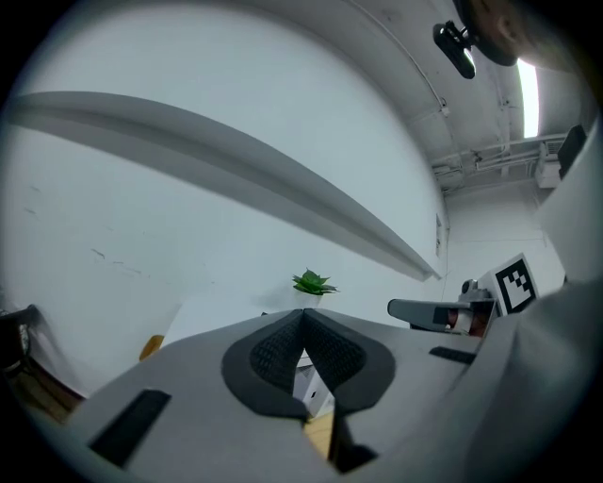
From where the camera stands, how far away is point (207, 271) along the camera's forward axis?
42.5 centimetres

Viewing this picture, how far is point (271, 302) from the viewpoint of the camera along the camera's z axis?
1.740 ft

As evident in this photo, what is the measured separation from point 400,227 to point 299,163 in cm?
72.7

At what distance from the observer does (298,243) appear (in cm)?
59.7

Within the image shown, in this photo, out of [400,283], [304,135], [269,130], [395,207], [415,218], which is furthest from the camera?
[400,283]

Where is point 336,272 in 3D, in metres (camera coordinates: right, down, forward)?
(0.181, 0.158, 0.700)

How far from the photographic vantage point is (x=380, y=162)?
686mm

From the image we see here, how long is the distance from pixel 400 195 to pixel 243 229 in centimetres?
95.0

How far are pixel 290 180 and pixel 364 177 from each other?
33.9 cm

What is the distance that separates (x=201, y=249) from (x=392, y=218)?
905 mm

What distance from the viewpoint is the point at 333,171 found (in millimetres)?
493

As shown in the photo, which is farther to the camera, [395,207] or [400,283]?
[400,283]

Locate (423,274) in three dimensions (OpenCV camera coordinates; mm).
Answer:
(1572, 426, 1474)

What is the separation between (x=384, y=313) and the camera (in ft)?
3.155

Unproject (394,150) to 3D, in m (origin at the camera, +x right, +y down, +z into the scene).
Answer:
(0.678, -0.660, 0.824)

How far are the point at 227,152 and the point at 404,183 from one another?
1.105 metres

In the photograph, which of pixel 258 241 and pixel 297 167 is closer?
pixel 297 167

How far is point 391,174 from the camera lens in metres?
0.748

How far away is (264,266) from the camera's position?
523 mm

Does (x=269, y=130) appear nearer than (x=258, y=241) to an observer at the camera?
Yes

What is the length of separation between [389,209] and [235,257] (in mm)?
786

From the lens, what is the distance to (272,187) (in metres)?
0.546

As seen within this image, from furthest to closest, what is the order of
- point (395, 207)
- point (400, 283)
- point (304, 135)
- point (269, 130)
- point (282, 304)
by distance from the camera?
point (400, 283)
point (395, 207)
point (282, 304)
point (304, 135)
point (269, 130)
